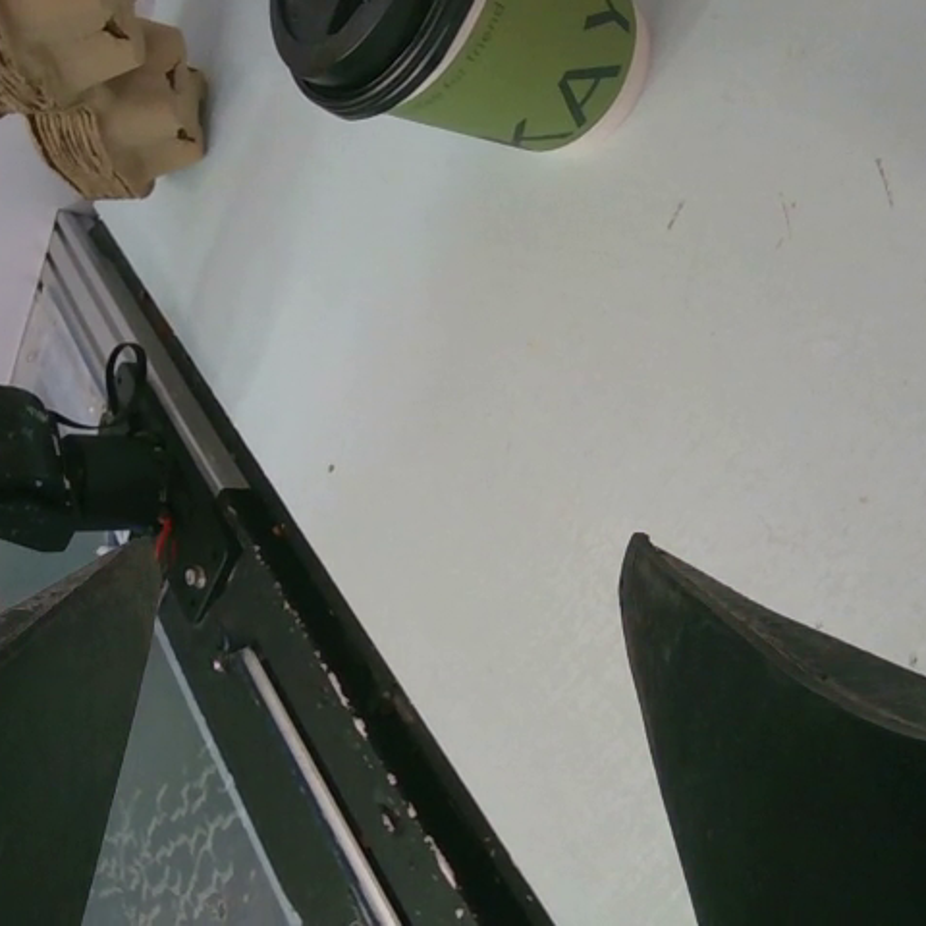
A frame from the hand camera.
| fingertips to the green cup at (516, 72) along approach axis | 17.5 centimetres |
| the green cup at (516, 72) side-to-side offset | 4.0 centimetres right |
